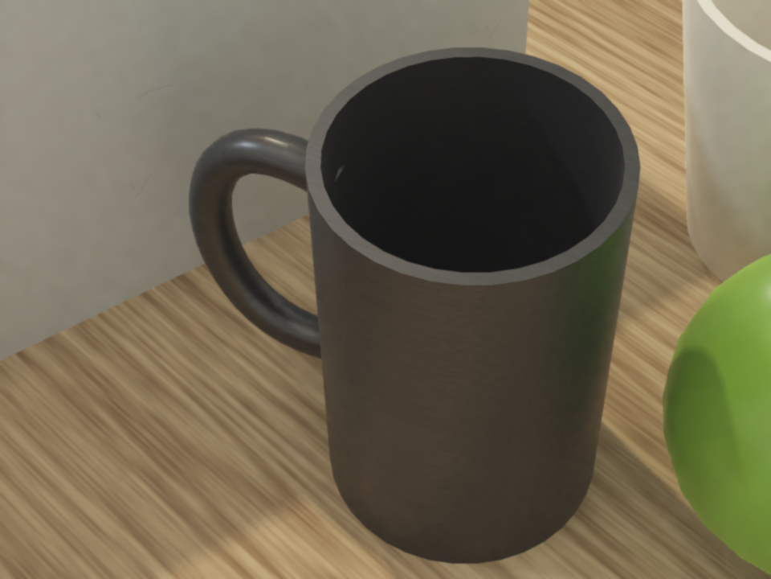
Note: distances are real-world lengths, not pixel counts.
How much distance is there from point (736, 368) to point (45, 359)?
181 millimetres

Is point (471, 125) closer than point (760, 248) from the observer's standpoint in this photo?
Yes

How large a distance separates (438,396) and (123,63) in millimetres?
113

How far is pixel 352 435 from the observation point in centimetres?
32.9

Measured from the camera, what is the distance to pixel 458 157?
0.33m

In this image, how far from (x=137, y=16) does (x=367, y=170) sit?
0.07 metres

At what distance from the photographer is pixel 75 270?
38.3 centimetres

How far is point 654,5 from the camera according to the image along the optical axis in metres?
0.48

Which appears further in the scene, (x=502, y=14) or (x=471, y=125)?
(x=502, y=14)

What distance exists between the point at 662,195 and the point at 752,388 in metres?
0.13

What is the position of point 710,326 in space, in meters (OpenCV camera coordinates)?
(0.069, 0.008, 0.319)

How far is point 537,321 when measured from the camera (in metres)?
0.28

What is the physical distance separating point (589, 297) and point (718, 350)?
1.62 inches

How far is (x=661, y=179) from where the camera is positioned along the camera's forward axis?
1.400 ft

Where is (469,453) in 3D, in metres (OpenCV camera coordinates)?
(0.018, 0.034, 0.313)

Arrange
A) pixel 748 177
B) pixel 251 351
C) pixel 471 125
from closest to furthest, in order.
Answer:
pixel 471 125 < pixel 748 177 < pixel 251 351

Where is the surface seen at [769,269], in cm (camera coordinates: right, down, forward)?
(8.2, -0.4, 31.9)

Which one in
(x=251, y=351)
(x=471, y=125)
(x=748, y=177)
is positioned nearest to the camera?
(x=471, y=125)

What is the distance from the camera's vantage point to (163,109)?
363 mm

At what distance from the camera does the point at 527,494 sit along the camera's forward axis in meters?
0.33

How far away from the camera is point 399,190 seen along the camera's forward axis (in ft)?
1.10

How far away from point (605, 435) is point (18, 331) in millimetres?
152
